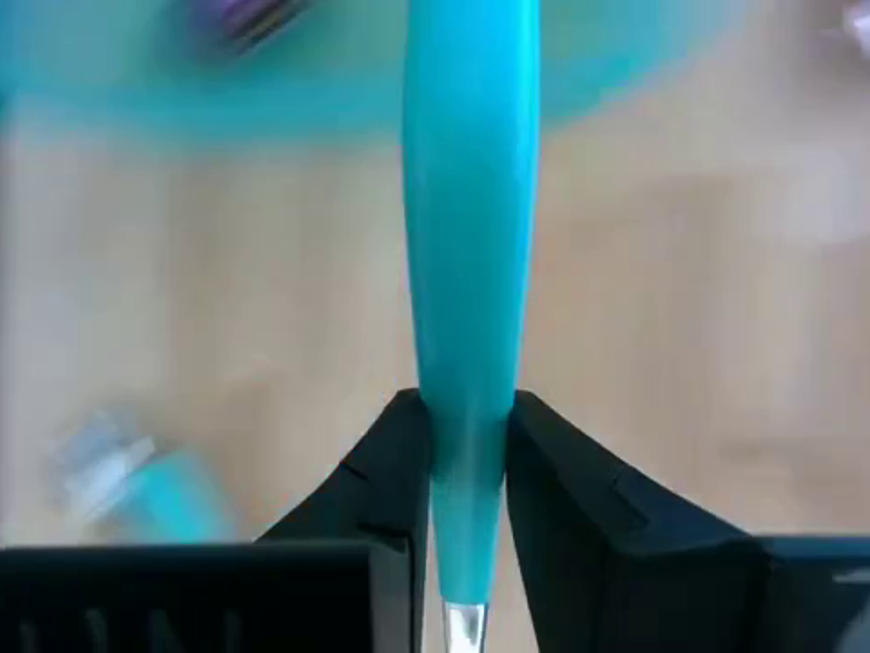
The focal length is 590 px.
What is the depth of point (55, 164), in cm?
21.4
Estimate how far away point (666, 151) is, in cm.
19.6
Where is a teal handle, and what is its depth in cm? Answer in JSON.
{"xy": [472, 38], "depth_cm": 7.2}
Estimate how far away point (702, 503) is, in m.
0.199
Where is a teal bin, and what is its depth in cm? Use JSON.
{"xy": [102, 57], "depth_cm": 21.1}
